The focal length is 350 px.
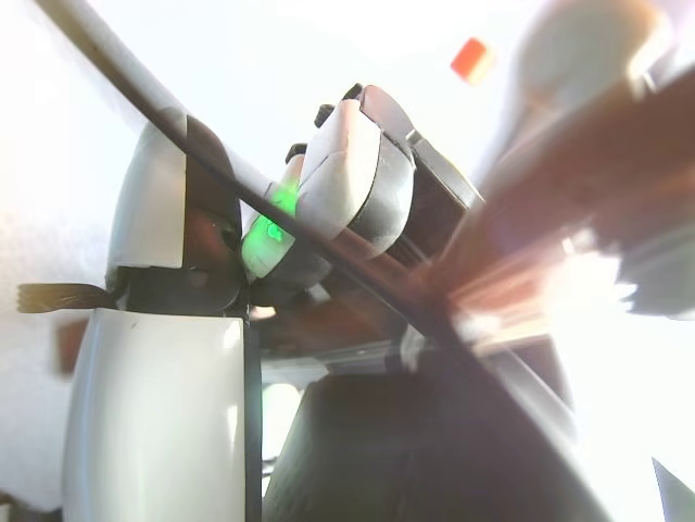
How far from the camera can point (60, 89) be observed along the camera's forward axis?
0.573ft

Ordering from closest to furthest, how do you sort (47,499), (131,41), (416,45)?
(131,41), (416,45), (47,499)

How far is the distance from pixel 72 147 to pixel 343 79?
17.2cm

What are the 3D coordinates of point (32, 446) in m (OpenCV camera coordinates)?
(-0.332, 0.174, 0.338)

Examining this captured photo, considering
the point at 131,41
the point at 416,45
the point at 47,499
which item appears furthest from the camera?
the point at 47,499

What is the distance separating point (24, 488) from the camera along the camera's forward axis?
14.73 inches

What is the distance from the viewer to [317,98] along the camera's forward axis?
0.249m

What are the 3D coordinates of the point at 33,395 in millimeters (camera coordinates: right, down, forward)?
(-288, 107, 295)

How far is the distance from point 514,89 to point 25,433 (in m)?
0.569

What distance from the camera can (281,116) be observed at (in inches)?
9.72

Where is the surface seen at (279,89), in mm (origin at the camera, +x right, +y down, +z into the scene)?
(-58, -120, 233)

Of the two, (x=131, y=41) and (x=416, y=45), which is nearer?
(x=131, y=41)

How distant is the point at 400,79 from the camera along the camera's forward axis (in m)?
0.272

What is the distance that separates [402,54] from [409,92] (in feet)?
0.104

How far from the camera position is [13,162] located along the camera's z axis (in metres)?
0.183

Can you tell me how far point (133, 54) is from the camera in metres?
0.181

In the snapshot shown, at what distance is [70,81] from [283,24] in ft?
0.388

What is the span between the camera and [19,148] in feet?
0.593

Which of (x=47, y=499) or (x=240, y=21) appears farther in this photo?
(x=47, y=499)

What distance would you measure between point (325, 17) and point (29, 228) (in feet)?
0.728

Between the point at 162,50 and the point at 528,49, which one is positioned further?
the point at 528,49

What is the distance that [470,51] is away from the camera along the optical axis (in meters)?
0.283

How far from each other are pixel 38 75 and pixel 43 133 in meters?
0.029
